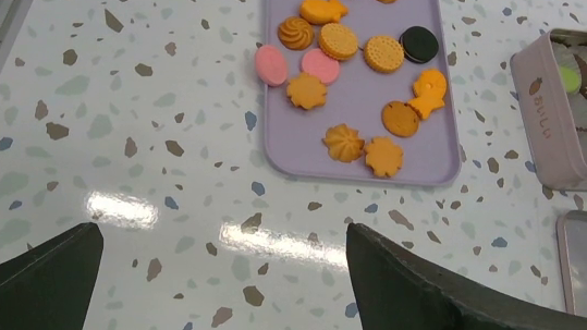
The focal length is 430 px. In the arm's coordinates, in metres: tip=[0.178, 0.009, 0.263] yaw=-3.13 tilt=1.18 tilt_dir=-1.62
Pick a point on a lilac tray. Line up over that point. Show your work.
Lilac tray: at (286, 142)
Where the gripper would land: (191, 277)
Error right in the picture ≈ 0.094 m
Error up in the picture ≈ 0.138 m
Picture right, in the arm's axes = (cos(yaw), sin(yaw)) = (cos(-3.13), sin(-3.13)) = (-1.000, -0.012)
Picture up, in the arm's axes = (-sin(yaw), cos(yaw)) = (0.012, -1.000)
Move = error right × picture right + error up × picture up = 0.094 × (-1.000, -0.012) + 0.138 × (0.012, -1.000) = (-0.092, -0.139) m
Goal = tip + move = (0.178, 0.009) + (-0.092, -0.139) = (0.086, -0.130) m
Distance to move = √((-0.092)² + (-0.139)²) = 0.167 m
Lined up already (within 0.02 m)? 0.167 ≥ 0.02, so no
